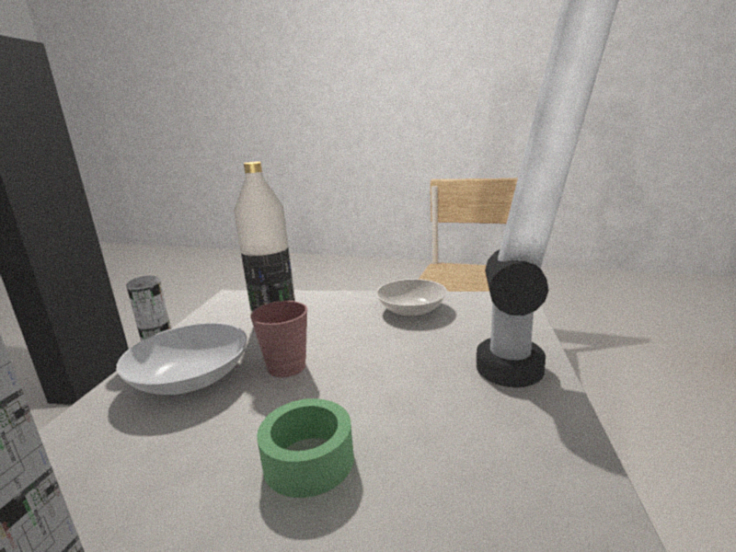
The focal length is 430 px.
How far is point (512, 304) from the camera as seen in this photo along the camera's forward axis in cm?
57.4

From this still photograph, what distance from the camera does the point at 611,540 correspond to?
0.387m

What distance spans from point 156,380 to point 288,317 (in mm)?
224

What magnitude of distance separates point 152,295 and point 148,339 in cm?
7.5

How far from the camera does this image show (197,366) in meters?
0.711

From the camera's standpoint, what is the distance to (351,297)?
963 millimetres

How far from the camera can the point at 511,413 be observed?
1.831 feet

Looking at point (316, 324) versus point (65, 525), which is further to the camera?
point (316, 324)

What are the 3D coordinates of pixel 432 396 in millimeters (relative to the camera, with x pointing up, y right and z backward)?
(-168, 91, -603)

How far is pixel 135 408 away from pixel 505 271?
552 millimetres

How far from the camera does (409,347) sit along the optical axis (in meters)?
0.737

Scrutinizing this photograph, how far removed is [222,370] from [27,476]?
391 mm

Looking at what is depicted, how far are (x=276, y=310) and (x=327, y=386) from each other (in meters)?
0.155

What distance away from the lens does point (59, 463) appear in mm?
522

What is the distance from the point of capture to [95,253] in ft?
6.562

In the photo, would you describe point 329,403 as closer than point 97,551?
No

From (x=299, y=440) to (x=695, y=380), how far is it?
196.1 centimetres

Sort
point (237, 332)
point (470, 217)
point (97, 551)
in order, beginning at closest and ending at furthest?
point (97, 551), point (237, 332), point (470, 217)

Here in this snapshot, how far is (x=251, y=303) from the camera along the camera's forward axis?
0.812 meters

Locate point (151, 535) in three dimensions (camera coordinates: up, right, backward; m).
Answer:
(-0.253, -0.211, -0.420)

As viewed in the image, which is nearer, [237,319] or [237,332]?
[237,332]

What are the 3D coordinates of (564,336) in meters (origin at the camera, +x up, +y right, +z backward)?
(-0.313, 1.020, -2.239)

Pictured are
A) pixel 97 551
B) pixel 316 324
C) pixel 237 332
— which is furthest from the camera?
pixel 316 324
